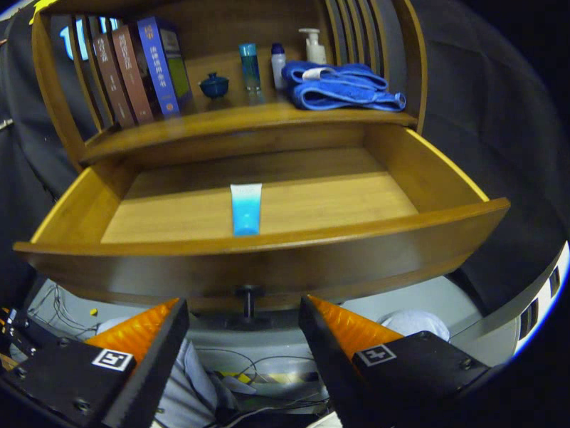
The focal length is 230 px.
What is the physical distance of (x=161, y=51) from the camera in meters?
0.30

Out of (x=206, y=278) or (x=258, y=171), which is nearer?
(x=206, y=278)

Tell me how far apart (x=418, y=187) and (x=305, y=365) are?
2.889 feet

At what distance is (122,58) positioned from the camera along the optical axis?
10.88 inches

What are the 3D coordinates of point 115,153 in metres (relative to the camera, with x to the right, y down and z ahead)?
(-0.252, -0.107, 0.274)

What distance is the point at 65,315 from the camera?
2.299 ft

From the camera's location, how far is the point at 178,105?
40.9 cm

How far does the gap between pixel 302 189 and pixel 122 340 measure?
336 mm

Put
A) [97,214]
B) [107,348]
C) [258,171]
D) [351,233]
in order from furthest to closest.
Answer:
[258,171]
[97,214]
[351,233]
[107,348]

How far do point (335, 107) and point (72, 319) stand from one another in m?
1.48

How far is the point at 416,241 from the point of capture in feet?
0.52

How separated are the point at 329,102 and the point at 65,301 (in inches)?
60.44

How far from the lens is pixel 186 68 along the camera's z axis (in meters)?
0.48

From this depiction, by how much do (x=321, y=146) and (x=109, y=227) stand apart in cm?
44.5

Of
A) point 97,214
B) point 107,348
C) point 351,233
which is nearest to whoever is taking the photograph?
point 107,348

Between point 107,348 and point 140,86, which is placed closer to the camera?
point 107,348

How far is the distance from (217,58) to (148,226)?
1.757 ft

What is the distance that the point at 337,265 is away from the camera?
16.7 cm

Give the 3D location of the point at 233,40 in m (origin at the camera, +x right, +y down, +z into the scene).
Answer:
(-0.107, -0.534, 0.444)

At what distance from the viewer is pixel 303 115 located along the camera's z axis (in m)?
0.31

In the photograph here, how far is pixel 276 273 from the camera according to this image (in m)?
0.17

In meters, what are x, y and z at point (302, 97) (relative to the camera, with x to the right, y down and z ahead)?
(0.034, -0.195, 0.307)

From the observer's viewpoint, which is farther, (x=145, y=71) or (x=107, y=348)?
(x=145, y=71)
